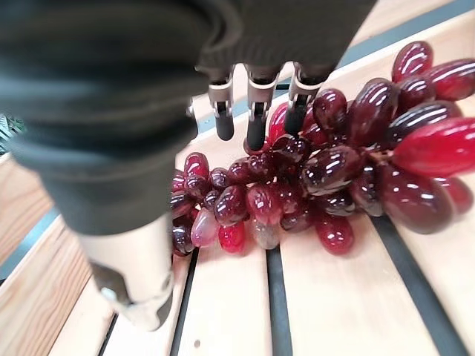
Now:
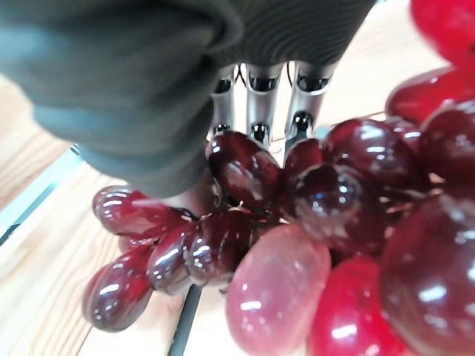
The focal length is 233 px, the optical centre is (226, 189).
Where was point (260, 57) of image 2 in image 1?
on the gripper
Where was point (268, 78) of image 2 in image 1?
on the gripper
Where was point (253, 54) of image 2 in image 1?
on the gripper
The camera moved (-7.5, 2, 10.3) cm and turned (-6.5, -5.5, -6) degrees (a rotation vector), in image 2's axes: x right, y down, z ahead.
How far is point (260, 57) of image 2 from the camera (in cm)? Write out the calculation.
In image 1: it moves with the camera, so can't triangulate
Estimated depth ≈ 7.4 cm
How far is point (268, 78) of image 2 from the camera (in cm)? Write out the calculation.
In image 1: it moves with the camera, so can't triangulate
Estimated depth ≈ 11.8 cm
